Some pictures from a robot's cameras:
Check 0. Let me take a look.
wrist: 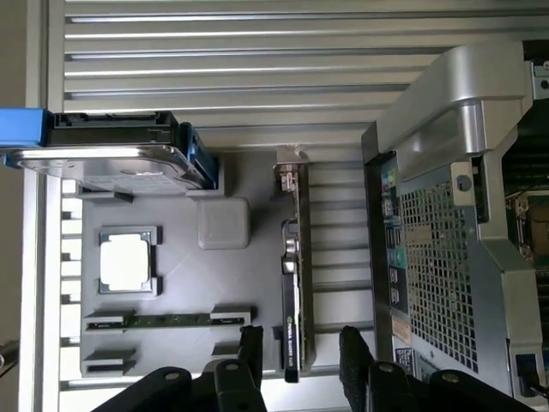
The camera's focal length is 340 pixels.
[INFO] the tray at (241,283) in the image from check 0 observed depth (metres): 0.322
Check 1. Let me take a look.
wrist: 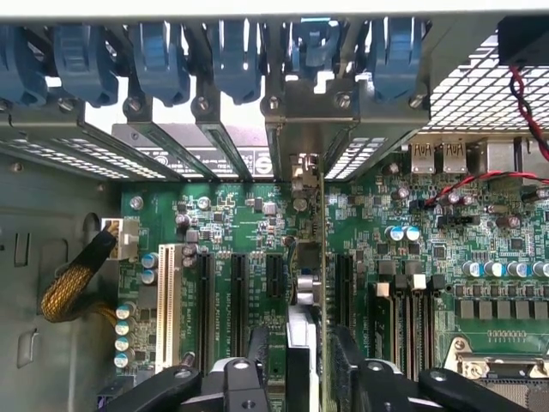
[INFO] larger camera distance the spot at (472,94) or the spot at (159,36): spot at (472,94)
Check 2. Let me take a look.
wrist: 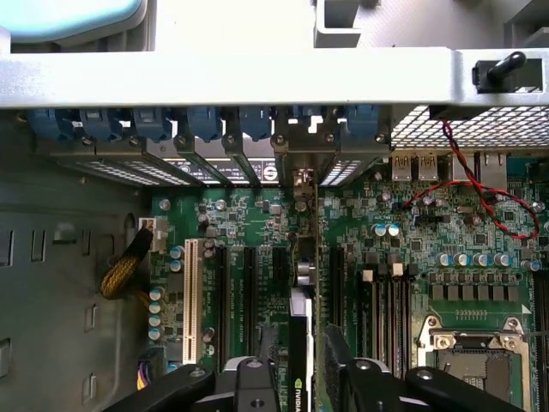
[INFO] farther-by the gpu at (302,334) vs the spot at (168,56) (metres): 0.070
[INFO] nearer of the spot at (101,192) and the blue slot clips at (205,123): blue slot clips at (205,123)
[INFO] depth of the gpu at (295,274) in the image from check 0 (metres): 0.248
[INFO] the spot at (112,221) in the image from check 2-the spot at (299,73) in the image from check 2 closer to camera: spot at (299,73) in the image from check 2
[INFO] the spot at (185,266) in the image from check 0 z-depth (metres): 0.321
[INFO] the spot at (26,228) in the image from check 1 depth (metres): 0.143
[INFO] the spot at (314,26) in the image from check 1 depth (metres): 0.083
